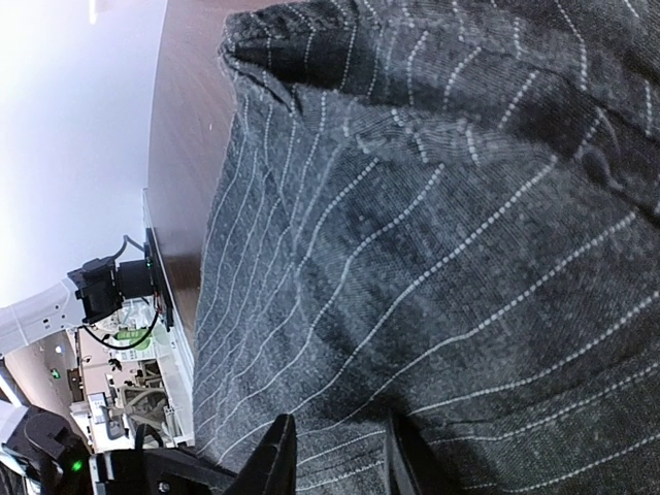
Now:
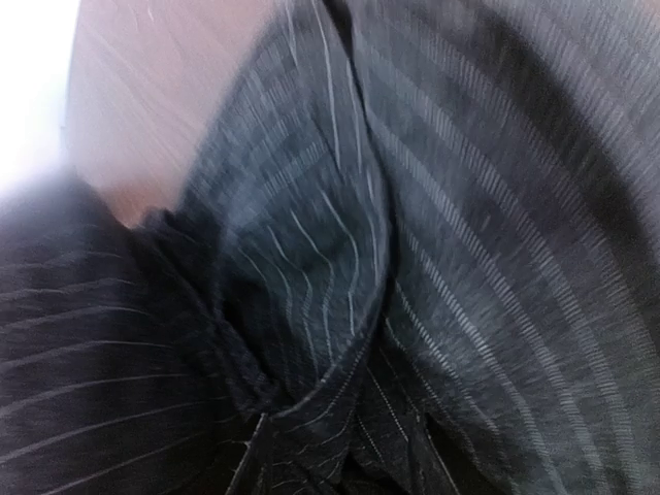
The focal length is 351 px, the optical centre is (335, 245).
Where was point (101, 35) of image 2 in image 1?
[173, 128]
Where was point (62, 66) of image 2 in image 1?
[143, 138]
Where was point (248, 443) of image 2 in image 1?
on the gripper
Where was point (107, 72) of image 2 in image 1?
[179, 169]
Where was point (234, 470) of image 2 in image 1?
on the gripper
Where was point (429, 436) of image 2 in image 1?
on the gripper
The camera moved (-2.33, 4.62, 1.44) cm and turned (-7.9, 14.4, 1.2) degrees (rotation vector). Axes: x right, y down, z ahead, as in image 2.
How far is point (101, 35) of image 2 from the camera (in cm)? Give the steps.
In image 1: (173, 128)
Lens distortion: too large to triangulate
Depth: about 25.5 cm
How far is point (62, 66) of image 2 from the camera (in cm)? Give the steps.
In image 1: (143, 138)
Lens distortion: too large to triangulate
Depth: about 41.8 cm
